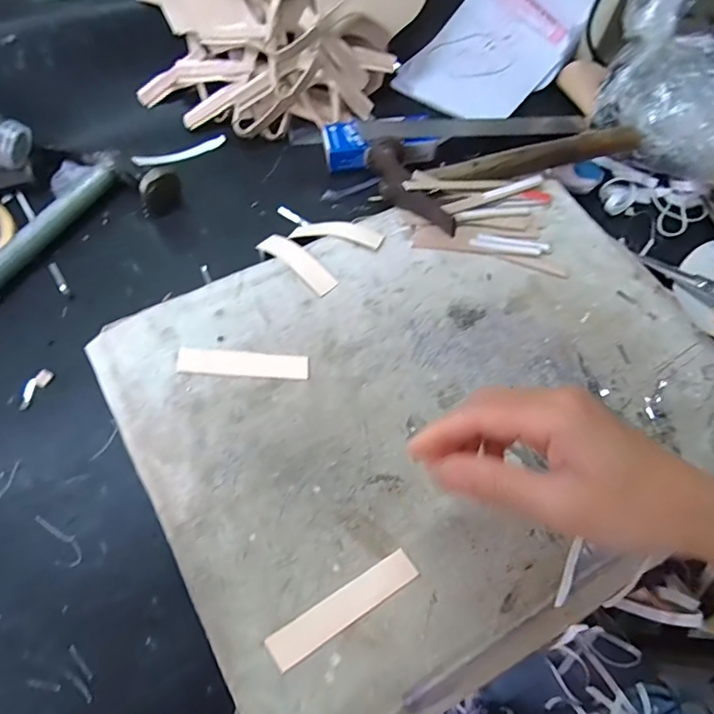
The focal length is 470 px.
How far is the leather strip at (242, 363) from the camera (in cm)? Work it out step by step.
Opposite edges: (176, 359), (308, 368)
Real size ~ 9.2 cm
Size in pixels = sqrt((308 - 176)**2 + (368 - 359)**2) = 132 px
Depth = focal length * real size / size in pixels = 470 * 9.2 / 132 = 32.8 cm
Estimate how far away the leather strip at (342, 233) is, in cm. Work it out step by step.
Opposite edges: (296, 227), (384, 239)
Real size ~ 7.4 cm
Size in pixels = sqrt((384 - 296)**2 + (239 - 227)**2) = 89 px
Depth = focal length * real size / size in pixels = 470 * 7.4 / 89 = 39.1 cm
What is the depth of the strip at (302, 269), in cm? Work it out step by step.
Opposite edges: (265, 239), (333, 288)
Real size ~ 6.7 cm
Size in pixels = sqrt((333 - 265)**2 + (288 - 239)**2) = 84 px
Depth = focal length * real size / size in pixels = 470 * 6.7 / 84 = 37.5 cm
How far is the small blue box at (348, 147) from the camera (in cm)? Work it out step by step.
Opposite edges: (345, 121), (345, 171)
Real size ~ 4.7 cm
Size in pixels = 171 - 121 = 50 px
Depth = focal length * real size / size in pixels = 470 * 4.7 / 50 = 44.2 cm
